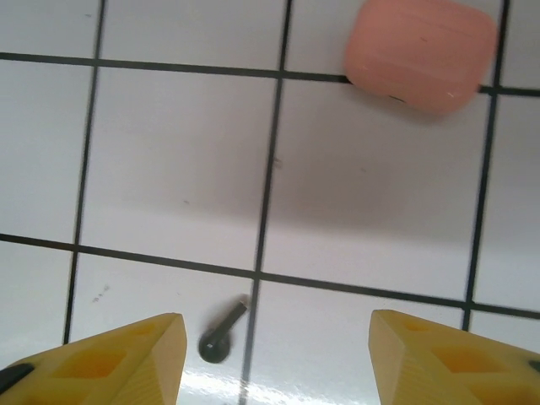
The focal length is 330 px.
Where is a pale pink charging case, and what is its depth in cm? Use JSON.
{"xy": [418, 52], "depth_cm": 13.6}
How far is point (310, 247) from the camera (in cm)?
16.3
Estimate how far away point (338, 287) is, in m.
0.161
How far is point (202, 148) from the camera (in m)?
0.169
